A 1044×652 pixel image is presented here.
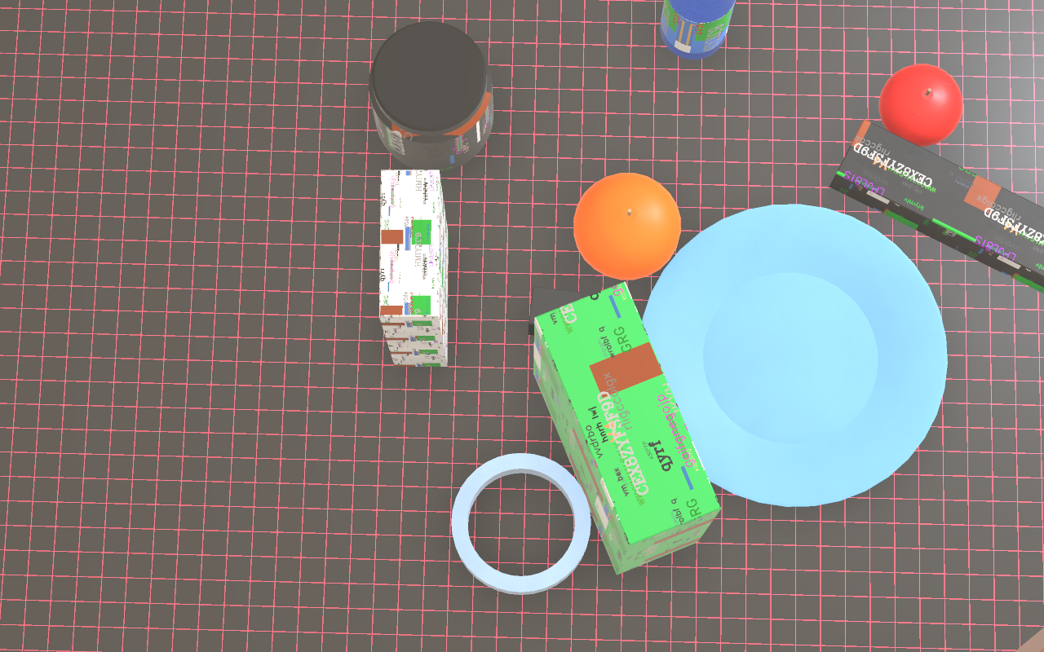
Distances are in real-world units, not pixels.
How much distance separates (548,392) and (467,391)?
3.51 inches

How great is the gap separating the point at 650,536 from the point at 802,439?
0.250 m

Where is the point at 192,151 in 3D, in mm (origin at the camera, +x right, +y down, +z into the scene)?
(-243, -129, 1685)

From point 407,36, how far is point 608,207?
185mm

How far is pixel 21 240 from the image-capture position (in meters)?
1.672

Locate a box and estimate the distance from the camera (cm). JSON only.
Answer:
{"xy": [621, 428], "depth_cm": 143.8}

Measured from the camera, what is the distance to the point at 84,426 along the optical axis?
1.644m

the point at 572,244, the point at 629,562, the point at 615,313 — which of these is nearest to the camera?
the point at 615,313

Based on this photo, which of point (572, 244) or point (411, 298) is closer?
point (411, 298)

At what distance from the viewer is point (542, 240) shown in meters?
1.671

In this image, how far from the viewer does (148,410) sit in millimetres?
1647

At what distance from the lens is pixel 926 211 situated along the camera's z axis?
1636 millimetres

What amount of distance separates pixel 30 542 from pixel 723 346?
516 mm

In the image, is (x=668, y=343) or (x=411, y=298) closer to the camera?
(x=411, y=298)

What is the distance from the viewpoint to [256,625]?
1.616m

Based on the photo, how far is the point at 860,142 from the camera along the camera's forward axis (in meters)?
1.646

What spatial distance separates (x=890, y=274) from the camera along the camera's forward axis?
64.96 inches

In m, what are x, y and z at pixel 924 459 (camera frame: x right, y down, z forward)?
(0.289, 0.096, 1.639)
